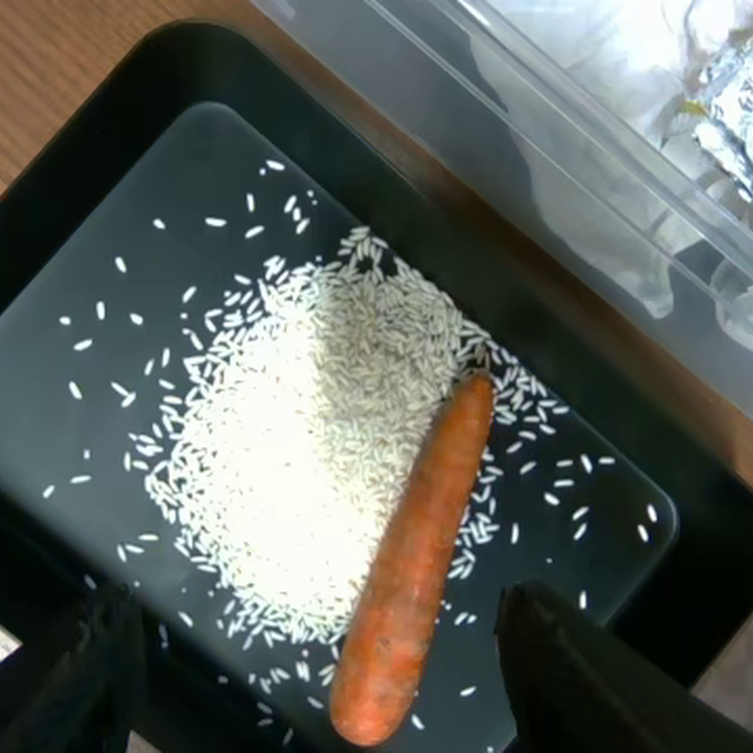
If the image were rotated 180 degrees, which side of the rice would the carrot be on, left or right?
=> Left
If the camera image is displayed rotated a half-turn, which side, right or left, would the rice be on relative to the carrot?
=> Right
